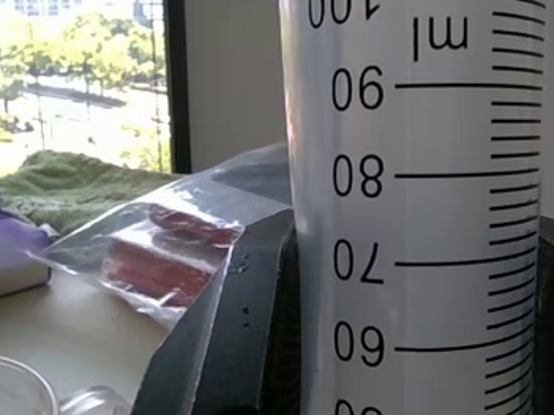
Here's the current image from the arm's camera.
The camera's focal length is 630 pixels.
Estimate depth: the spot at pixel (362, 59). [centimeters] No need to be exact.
7 centimeters
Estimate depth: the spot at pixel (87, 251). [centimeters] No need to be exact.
48 centimeters
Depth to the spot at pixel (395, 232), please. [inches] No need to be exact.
3 inches
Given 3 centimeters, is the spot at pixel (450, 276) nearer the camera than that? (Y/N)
N
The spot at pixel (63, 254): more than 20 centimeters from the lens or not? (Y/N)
Y
